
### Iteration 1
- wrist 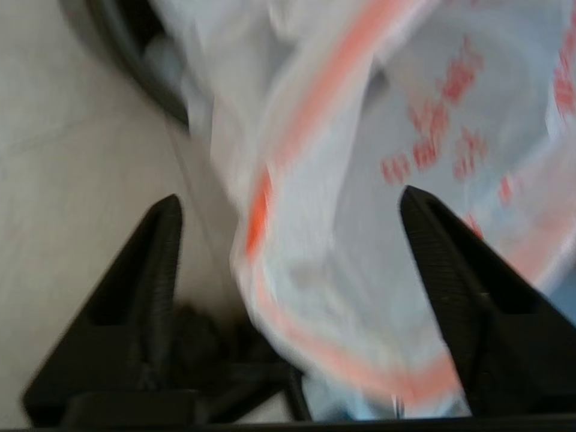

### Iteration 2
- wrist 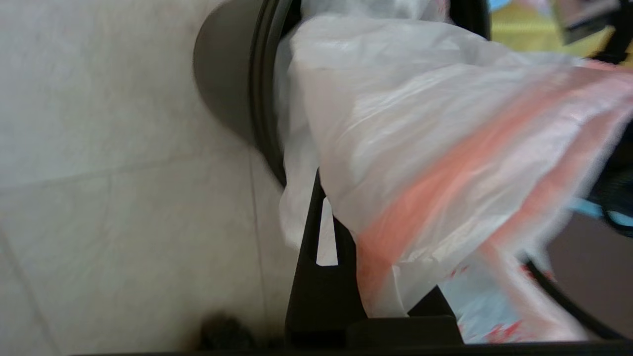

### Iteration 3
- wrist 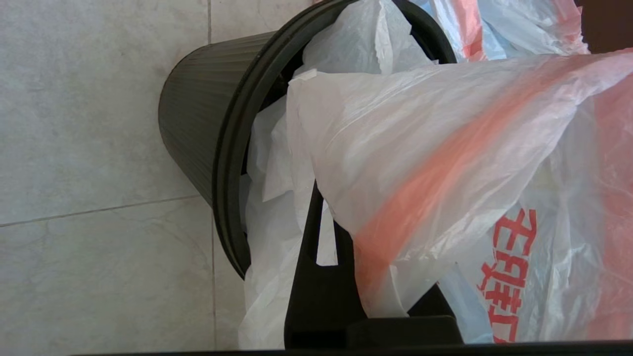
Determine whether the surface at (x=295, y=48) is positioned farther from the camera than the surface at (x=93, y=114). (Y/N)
N.
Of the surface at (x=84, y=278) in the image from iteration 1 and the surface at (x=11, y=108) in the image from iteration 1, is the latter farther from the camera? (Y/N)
N.
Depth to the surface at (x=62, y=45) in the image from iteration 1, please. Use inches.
15.3 in.
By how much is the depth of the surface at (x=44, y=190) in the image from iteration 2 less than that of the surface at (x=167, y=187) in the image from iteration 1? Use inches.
5.3 in.
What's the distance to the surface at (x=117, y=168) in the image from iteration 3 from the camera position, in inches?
14.9 in.
